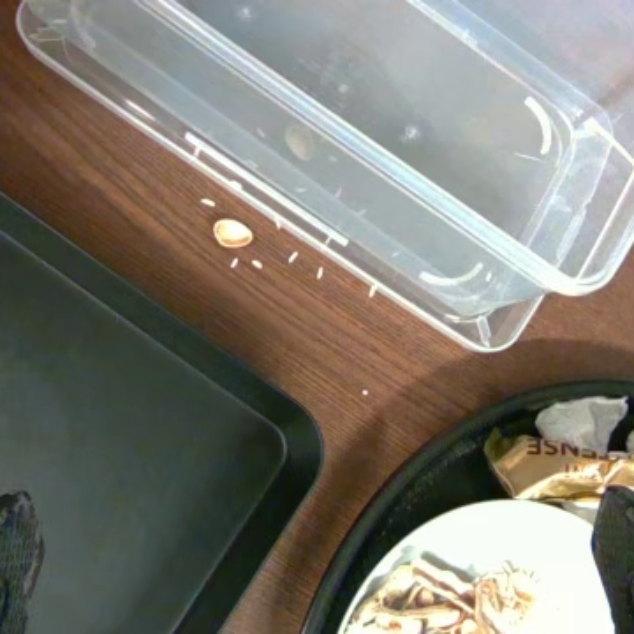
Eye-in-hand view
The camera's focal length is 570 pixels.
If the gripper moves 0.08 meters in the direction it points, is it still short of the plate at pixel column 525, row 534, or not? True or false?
True

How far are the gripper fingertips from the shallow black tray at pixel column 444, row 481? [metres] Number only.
0.221

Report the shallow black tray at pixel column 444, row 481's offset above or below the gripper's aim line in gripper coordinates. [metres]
down 0.137

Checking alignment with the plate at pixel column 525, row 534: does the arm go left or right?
right

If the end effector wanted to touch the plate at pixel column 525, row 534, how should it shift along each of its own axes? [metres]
right 0.102, down 0.150, forward 0.137

